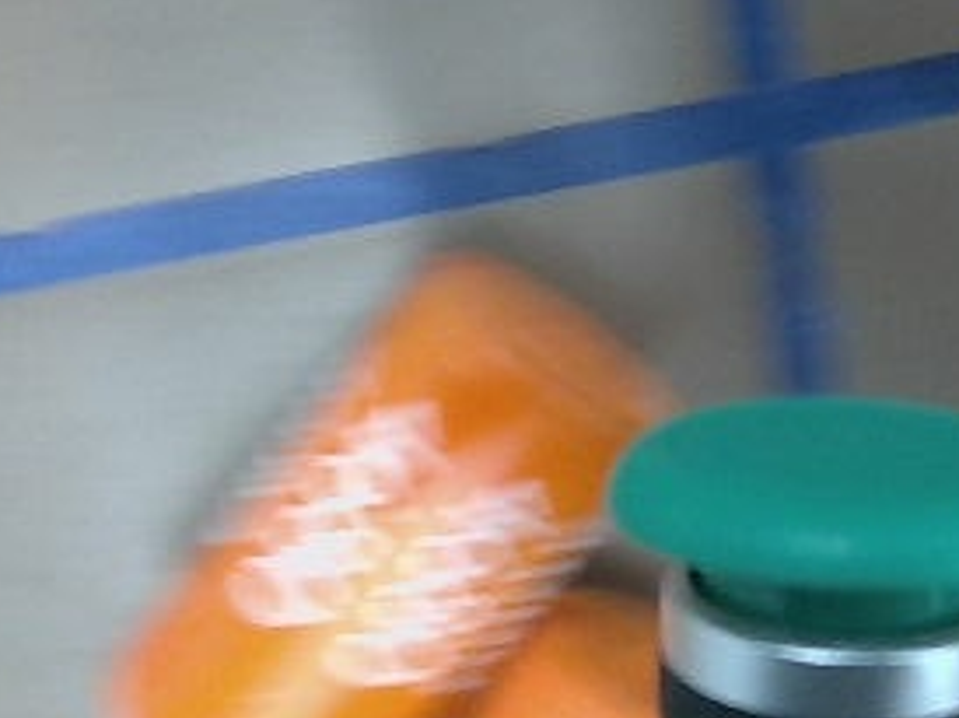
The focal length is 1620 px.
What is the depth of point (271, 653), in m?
0.252
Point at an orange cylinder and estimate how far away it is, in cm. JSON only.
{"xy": [428, 516], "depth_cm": 24.8}
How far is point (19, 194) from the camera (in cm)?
26.6
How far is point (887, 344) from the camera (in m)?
0.280
